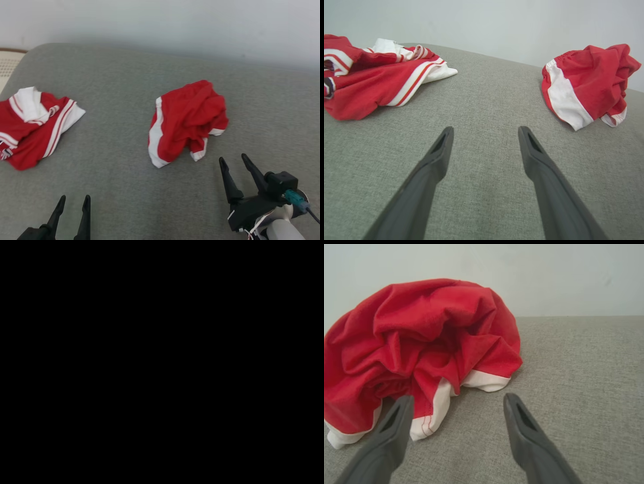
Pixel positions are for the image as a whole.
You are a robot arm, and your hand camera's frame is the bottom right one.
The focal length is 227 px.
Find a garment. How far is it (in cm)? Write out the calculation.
Pixel: (420, 337)
Edges: (368, 297), (444, 414)
Size in pixels = sqrt((444 - 368)**2 + (414 - 297)**2) = 140 px
Real size ~ 10.5 cm
Depth = focal length * real size / size in pixels = 227 * 10.5 / 140 = 17.0 cm
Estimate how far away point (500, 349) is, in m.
0.201
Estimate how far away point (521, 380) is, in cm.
21.3
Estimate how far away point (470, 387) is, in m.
0.210
